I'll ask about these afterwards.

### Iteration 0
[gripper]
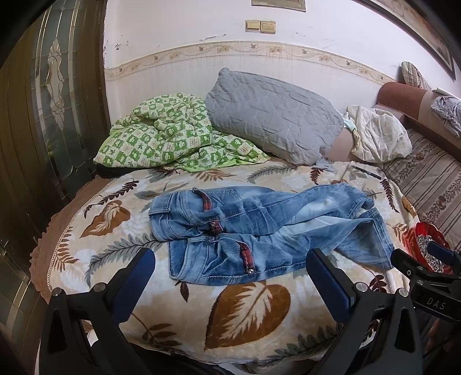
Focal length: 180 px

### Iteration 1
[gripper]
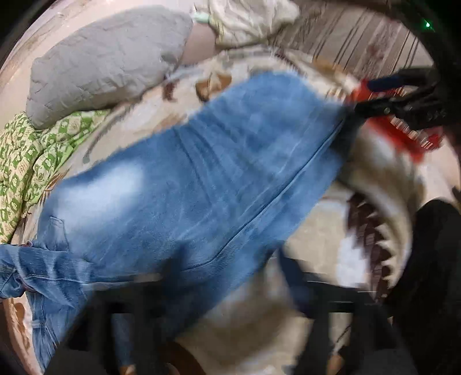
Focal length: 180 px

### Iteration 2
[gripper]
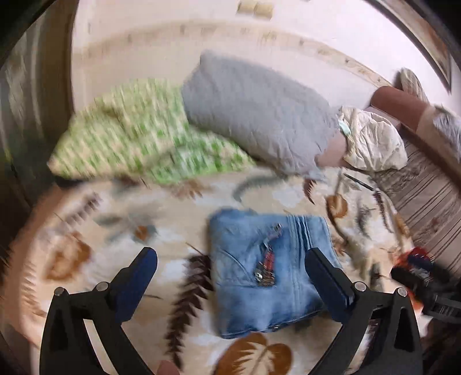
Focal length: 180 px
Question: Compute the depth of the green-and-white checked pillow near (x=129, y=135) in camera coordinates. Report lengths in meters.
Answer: 0.462 metres.

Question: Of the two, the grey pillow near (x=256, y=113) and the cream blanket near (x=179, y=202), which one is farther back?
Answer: The grey pillow.

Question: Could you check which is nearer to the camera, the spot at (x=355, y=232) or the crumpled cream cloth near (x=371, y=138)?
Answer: The spot at (x=355, y=232).

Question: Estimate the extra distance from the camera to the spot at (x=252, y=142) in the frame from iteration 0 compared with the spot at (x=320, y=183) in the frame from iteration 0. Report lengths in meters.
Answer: 0.123 metres.

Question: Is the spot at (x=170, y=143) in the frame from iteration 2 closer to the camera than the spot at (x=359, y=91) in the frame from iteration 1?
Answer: No.

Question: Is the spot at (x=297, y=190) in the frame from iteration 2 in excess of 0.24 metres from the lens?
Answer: Yes.

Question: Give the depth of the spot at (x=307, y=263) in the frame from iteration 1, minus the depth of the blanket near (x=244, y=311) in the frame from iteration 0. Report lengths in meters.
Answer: -0.097 metres.

